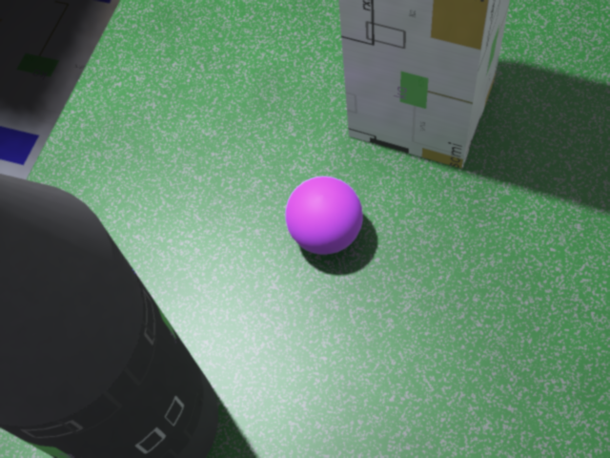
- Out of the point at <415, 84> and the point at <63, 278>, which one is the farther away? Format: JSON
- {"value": "point at <415, 84>"}
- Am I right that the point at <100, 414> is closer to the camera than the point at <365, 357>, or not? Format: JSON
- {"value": true}
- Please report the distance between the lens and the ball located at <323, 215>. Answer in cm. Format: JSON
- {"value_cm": 43.2}
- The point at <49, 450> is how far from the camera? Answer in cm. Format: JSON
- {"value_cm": 32.1}
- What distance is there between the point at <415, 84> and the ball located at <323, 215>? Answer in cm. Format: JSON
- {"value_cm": 8.3}
